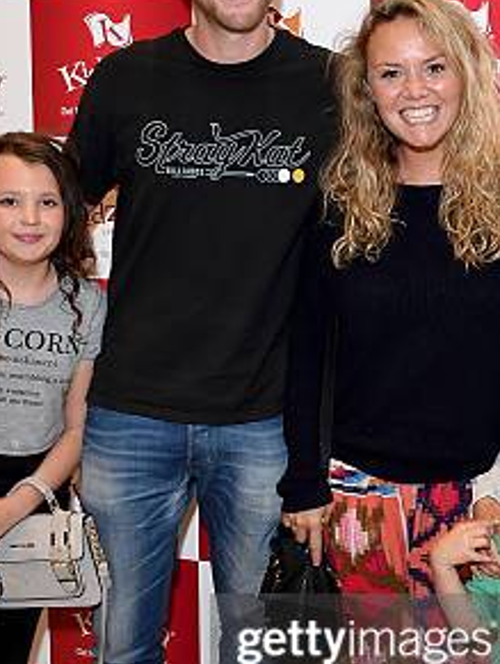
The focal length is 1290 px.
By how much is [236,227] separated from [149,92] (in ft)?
1.01

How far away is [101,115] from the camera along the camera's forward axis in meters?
2.44

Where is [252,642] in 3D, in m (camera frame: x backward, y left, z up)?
(-2.52, 0.00, -0.61)

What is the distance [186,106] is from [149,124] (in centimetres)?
7

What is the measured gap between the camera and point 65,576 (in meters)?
2.37

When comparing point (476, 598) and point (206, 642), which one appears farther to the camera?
point (206, 642)

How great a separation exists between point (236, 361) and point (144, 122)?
0.47 m

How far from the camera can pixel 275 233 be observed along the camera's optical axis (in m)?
2.33

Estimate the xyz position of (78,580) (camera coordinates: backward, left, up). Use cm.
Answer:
(-239, 32, -46)

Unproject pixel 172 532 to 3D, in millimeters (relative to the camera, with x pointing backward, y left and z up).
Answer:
(-2506, 152, -392)

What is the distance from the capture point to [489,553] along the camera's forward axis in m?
2.01

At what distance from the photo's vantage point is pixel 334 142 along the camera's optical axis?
2316mm

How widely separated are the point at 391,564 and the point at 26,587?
679mm

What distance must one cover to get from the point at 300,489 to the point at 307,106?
0.69 meters

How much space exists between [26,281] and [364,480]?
73 cm

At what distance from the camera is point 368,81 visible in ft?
7.34

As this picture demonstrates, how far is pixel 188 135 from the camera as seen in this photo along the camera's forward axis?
235 cm

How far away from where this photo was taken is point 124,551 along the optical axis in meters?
2.47

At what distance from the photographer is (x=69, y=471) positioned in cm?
241

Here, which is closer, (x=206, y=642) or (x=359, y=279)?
(x=359, y=279)
